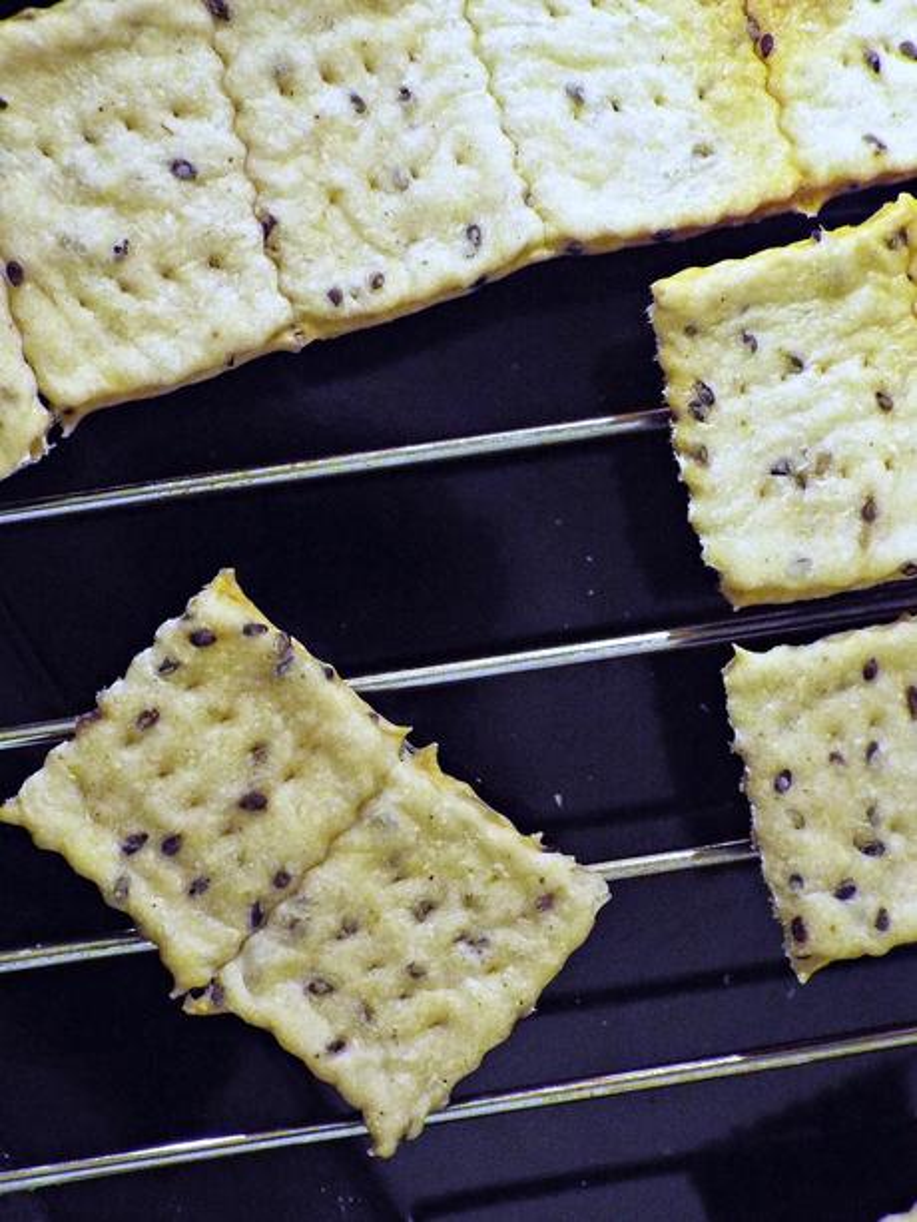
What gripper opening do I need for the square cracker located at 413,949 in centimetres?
4.6
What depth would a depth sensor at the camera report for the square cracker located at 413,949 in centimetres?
36.3
